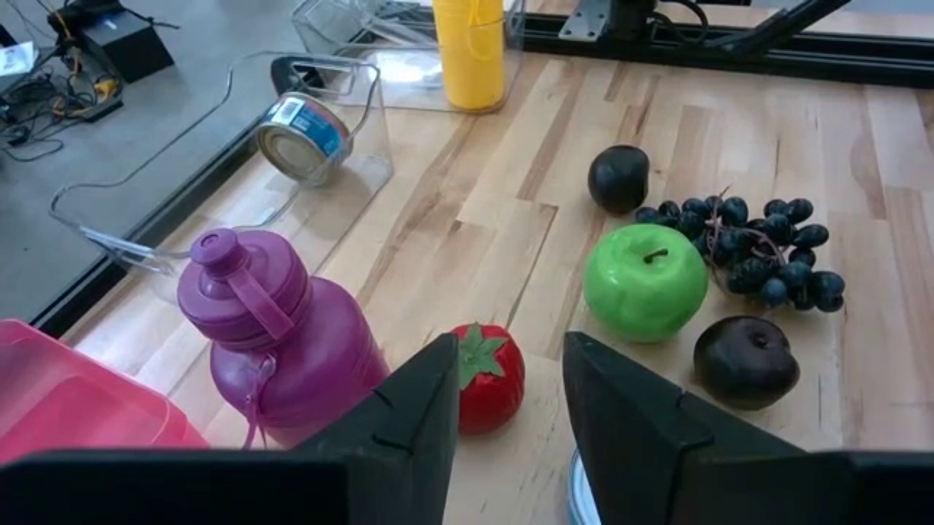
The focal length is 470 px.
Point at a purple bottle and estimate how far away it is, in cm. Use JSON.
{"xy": [299, 366], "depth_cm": 19.8}
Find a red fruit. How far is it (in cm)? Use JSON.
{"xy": [491, 356], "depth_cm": 28.1}
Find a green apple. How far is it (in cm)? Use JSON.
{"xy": [647, 270], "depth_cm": 30.0}
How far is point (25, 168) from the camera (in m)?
2.178
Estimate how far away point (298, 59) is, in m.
0.608
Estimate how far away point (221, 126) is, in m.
2.237
